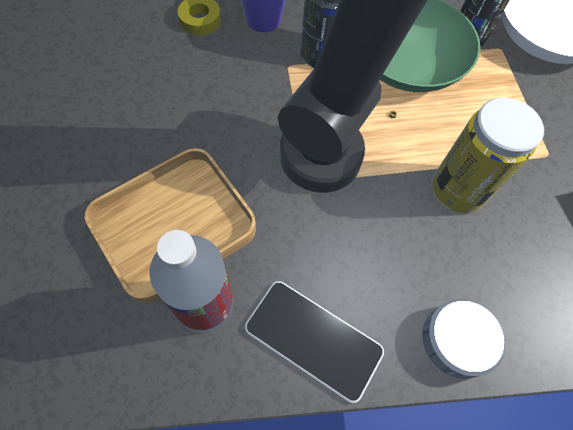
the tray at column 164, row 208-the bottle at column 192, row 280 closer to camera - the bottle
viewer distance to the jar at column 487, row 154 - 48.8 centimetres
range to the phone at column 315, row 341 - 51.8 centimetres
